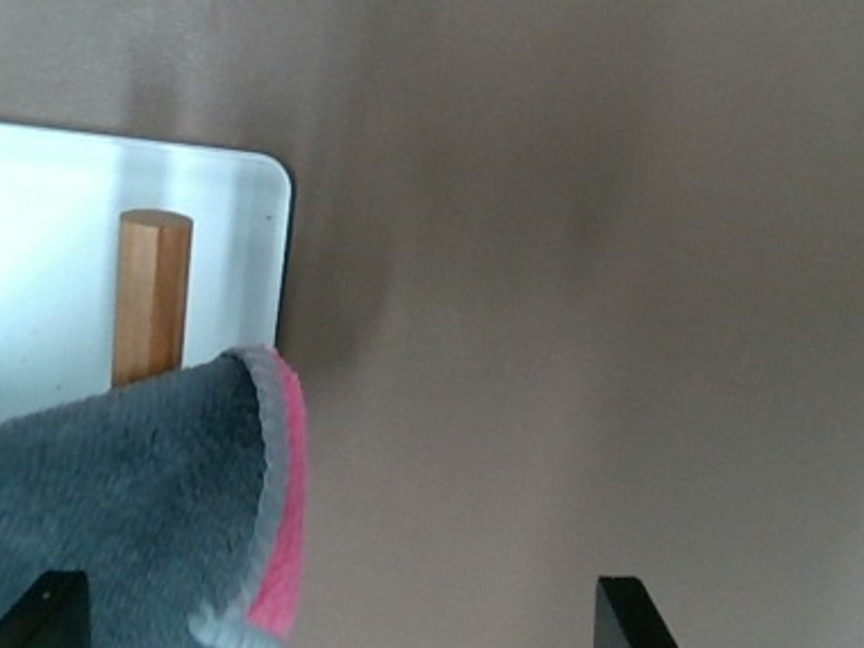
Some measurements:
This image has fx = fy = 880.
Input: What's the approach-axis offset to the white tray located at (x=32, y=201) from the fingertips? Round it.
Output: 11 cm
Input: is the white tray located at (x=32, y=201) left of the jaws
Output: yes
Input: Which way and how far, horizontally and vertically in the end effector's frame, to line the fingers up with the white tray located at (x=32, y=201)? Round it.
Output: 10 cm left and 7 cm up
